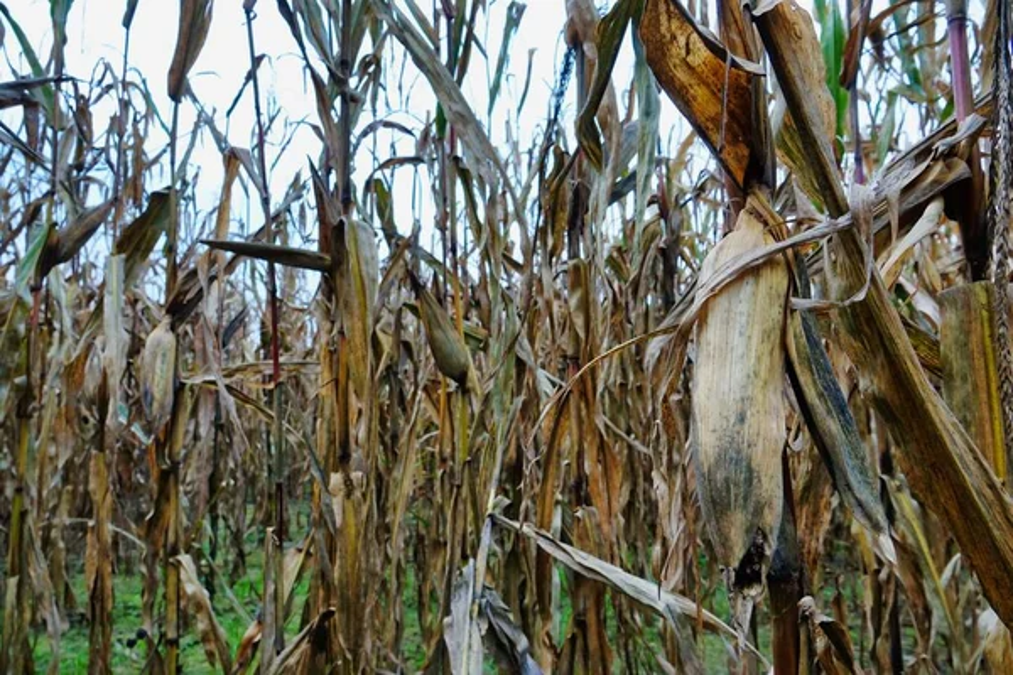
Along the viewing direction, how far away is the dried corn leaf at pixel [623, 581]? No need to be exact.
134 cm
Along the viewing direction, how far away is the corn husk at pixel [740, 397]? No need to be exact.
95 cm
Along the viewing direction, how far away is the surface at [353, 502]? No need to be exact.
157 cm
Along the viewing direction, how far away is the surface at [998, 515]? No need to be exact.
98 cm
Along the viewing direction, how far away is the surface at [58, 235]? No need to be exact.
193 cm
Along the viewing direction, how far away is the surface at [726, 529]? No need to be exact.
94 cm
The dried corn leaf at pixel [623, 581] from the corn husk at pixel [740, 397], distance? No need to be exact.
45 cm
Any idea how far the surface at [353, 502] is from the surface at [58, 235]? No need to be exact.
72 cm
